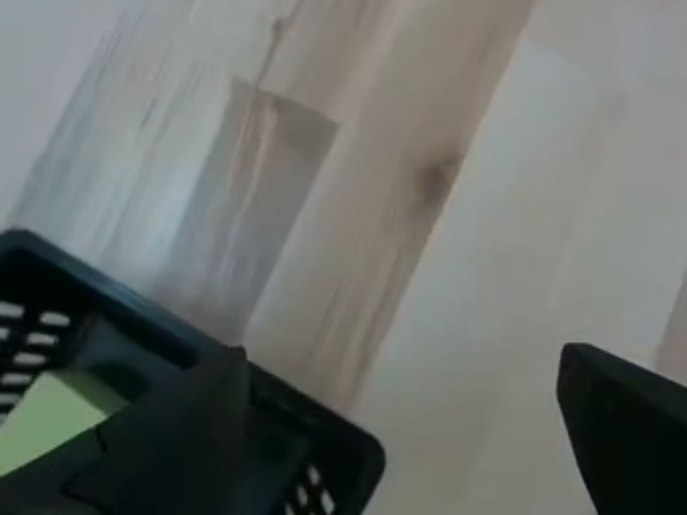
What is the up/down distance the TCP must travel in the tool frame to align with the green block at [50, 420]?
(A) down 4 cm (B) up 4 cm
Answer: (A) down 4 cm
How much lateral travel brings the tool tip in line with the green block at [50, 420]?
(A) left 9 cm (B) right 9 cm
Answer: (A) left 9 cm
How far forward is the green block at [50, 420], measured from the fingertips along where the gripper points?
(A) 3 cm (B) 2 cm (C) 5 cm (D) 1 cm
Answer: (C) 5 cm
